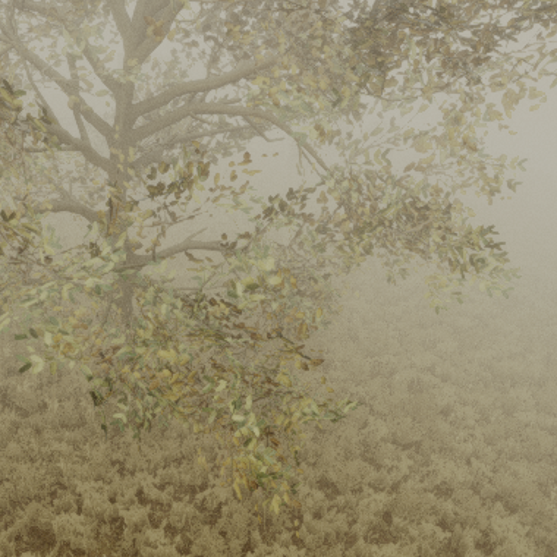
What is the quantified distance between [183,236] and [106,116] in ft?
29.6

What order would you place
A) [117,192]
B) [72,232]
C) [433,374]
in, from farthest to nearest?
[72,232] → [433,374] → [117,192]

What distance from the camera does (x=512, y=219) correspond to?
27.1 metres

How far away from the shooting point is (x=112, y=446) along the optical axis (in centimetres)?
814

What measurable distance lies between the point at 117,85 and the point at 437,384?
30.9 ft

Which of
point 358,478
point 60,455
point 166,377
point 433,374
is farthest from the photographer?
point 433,374

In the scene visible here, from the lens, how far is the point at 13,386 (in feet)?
28.3

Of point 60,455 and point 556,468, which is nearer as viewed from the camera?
point 60,455

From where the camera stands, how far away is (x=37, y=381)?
8.84m

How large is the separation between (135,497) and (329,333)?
669 cm

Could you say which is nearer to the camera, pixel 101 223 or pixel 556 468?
pixel 101 223

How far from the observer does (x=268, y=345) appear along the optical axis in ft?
38.9

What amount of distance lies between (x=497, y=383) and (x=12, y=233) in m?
11.3

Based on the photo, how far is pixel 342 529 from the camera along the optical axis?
742cm

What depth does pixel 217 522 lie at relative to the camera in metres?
7.25

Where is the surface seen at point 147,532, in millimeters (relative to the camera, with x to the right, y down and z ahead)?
(-1915, 3689, 6504)

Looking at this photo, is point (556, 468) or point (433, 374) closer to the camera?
point (556, 468)

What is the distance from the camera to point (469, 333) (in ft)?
43.4

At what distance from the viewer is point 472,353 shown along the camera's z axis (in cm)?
1282

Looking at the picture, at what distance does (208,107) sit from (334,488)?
6848 mm

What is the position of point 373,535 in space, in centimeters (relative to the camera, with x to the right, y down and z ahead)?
(148, 414, 751)

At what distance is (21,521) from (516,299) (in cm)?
1566

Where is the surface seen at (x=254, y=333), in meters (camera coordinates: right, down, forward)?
(-0.31, 0.67, 5.57)
